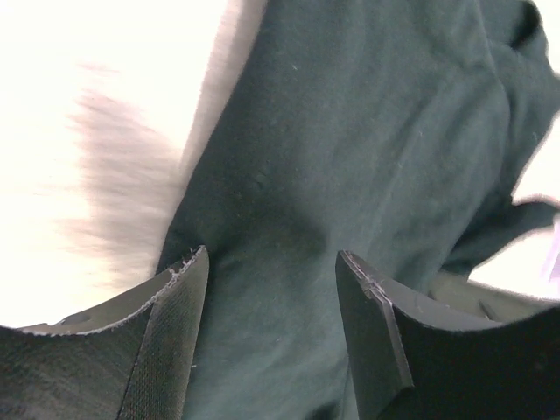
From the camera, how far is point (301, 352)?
195mm

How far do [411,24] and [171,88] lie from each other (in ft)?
0.40

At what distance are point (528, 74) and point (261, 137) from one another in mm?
218

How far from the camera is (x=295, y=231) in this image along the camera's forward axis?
0.16m

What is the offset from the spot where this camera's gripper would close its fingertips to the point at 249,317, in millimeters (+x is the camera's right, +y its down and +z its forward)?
(-12, 32, 16)

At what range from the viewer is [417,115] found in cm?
19.1

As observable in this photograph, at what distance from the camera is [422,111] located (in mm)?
193

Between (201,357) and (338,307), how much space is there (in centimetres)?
8.1

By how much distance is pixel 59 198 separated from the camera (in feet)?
0.38

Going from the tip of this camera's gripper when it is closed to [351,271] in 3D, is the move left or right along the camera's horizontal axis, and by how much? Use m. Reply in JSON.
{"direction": "right", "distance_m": 0.027}

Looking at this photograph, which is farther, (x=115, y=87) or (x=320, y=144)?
(x=320, y=144)

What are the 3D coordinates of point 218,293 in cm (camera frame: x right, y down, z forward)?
(-2.8, 3.7, 15.5)

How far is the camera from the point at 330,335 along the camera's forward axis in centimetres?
20.3

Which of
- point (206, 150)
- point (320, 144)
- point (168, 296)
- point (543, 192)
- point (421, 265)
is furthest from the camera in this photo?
point (543, 192)

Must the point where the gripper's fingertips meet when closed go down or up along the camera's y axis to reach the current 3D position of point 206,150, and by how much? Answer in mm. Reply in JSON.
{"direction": "up", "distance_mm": 43}

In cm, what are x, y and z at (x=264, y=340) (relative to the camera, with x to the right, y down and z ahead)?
(-0.8, 6.6, 17.4)

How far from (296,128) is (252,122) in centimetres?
2.0

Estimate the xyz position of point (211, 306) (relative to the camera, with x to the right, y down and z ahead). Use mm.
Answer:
(-32, 43, 156)

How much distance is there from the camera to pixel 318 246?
174mm

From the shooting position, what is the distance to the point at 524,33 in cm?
22.6

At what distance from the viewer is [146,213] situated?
13.2 cm

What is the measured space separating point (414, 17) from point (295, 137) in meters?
0.09

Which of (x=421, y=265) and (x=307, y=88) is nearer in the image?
(x=307, y=88)

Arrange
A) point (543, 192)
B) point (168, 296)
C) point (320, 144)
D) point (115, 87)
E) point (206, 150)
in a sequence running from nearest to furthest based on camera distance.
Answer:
1. point (168, 296)
2. point (115, 87)
3. point (206, 150)
4. point (320, 144)
5. point (543, 192)

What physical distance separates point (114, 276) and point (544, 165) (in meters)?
0.36

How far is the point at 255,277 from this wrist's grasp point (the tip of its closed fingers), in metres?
0.02

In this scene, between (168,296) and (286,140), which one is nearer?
(168,296)
